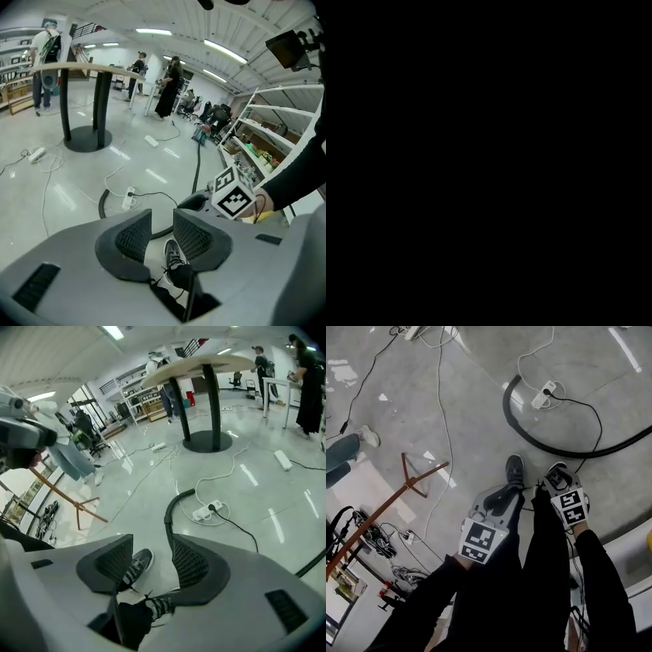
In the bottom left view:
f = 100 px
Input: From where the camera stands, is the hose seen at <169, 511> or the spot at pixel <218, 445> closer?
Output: That's the hose seen at <169, 511>.
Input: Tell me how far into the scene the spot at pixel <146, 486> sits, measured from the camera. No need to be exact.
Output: Its depth is about 85 centimetres.
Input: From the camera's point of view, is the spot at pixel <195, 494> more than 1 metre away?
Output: No.
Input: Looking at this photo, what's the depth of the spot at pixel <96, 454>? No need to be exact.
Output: Somewhere near 227 centimetres.
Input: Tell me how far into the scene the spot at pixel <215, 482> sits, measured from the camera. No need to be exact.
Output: It's 67 centimetres away.
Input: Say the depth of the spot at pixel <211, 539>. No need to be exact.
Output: About 46 centimetres from the camera.
